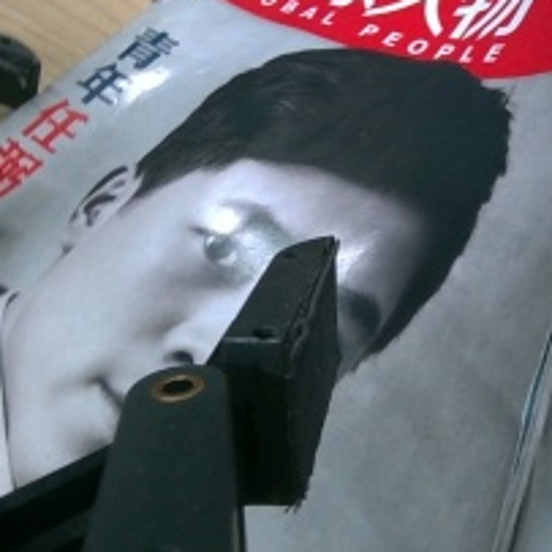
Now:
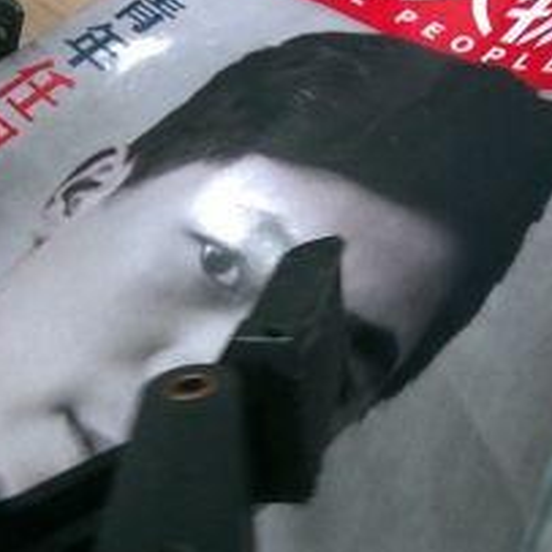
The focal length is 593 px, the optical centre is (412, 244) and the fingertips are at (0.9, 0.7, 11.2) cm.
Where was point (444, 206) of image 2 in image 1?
[409, 189]
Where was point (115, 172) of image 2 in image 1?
[127, 186]
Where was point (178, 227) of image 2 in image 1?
[183, 224]
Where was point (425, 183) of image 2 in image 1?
[392, 170]
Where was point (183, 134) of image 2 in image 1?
[183, 149]
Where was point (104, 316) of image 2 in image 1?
[126, 303]
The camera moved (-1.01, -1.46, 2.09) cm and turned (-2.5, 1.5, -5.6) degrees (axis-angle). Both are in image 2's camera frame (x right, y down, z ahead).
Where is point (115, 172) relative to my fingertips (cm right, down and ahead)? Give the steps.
In image 1: (127, 186)
Lens distortion: small
Corrected for the turn = (127, 186) rotated by (2.5, -1.5, 5.6) degrees = (114, 130)
Shift in y = 130 - 172 = -42 px
Pixels from centre = 130 - 244 = -114 px
Depth = (focal length · move down - pixels from centre · move ahead) / shift = (593 · (-1.46) - (-114) · 2.09) / (-42) = (-865.78 - (-238.26)) / (-42) = -627.52 / (-42) = 14.9 cm
Right of the camera = (x - centre x) · depth / focal length = (115 - 412) · 14.9 / 593 = -7.5 cm
Down from the camera = (y - centre y) · depth / focal length = (172 - 244) · 14.9 / 593 = -1.8 cm
Offset = (right, down, depth) - fingertips = (-7.5, -1.8, 14.9) - (0.9, 0.7, 11.2) = (-8.4, -2.5, 3.7) cm
Between the fingers? no
